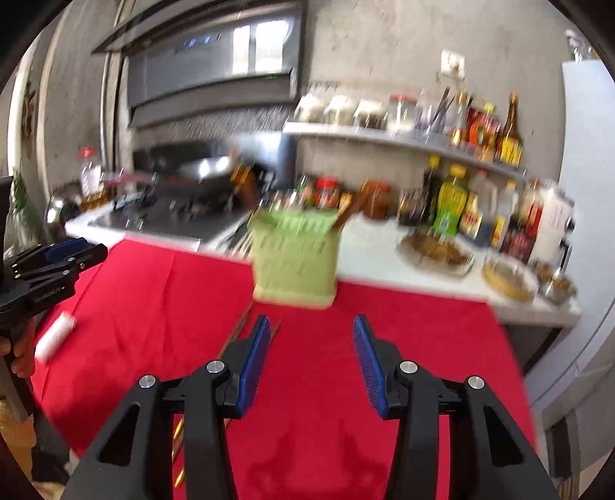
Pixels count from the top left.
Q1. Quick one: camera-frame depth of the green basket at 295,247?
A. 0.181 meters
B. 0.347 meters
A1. B

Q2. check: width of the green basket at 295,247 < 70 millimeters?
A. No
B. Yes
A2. A

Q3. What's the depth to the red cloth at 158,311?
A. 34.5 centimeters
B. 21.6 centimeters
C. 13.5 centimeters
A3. A

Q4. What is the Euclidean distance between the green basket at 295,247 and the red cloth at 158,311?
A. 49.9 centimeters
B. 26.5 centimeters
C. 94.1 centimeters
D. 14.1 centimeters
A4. B

